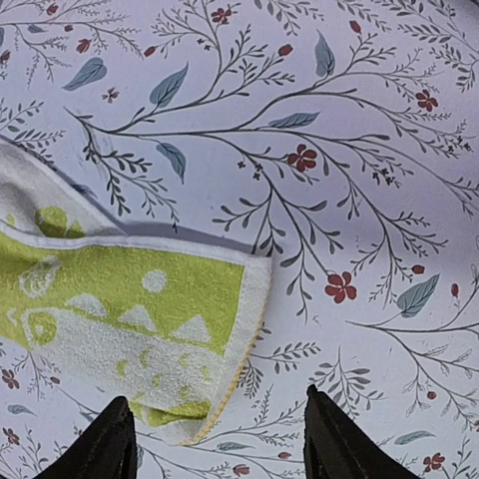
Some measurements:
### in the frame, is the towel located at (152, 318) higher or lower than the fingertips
higher

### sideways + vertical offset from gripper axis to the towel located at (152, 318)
3.8 centimeters to the left; 3.7 centimeters down

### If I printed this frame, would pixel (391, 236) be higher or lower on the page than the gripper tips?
higher

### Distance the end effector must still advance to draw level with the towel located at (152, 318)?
9.1 centimeters

